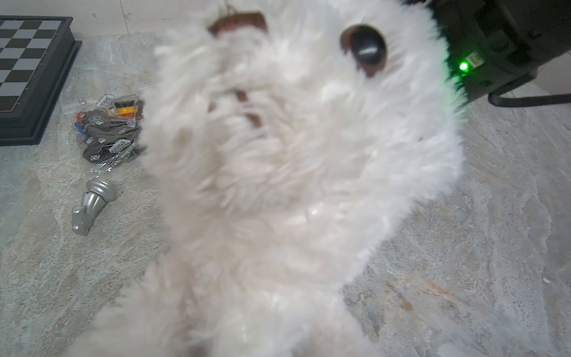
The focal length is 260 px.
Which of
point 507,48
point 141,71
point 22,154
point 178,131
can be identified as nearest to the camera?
point 178,131

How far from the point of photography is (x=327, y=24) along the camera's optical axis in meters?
0.071

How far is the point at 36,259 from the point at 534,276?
51.3 cm

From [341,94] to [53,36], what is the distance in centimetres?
51.0

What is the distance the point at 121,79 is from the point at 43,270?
29.5 cm

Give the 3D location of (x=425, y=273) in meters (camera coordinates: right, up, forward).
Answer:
(0.144, -0.094, 0.290)

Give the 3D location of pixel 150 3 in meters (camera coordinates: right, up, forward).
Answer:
(-0.268, 0.321, 0.486)

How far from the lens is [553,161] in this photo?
455 millimetres

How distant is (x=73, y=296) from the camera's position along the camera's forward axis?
199 mm

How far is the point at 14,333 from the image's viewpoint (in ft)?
0.571

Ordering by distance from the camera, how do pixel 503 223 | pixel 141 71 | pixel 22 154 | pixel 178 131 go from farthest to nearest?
pixel 141 71 > pixel 503 223 > pixel 22 154 > pixel 178 131

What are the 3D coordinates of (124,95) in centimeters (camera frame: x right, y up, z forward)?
(-24.6, 11.8, 36.6)

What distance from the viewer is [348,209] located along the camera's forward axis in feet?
0.229

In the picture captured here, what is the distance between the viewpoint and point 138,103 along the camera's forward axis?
0.332 meters

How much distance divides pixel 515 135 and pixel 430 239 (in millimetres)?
294

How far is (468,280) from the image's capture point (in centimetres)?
29.6

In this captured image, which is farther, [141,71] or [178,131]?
[141,71]

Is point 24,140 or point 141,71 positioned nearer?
point 24,140

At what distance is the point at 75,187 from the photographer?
26.0cm

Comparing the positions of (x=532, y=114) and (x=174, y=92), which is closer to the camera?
(x=174, y=92)

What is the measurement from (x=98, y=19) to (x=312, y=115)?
602 millimetres

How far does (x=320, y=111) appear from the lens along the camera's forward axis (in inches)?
2.56

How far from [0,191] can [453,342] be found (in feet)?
1.564
